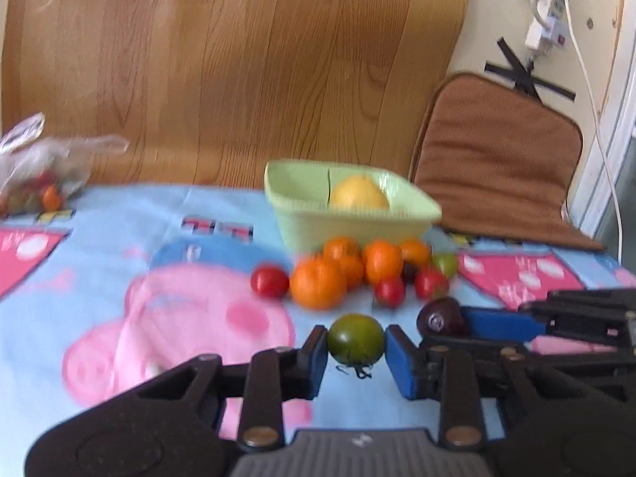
Tell me whether the pale green tray at (295,187) has to head closer to the camera or farther from the camera to reach the red tomato at (269,281). -> closer
Toward the brown cushion at (495,156): must the pale green tray at (295,187) shift left or right in the frame? -> right
In terms of the image's left and right, which way does the red tomato at (269,281) go to reach the brown cushion at (495,156)? -> right
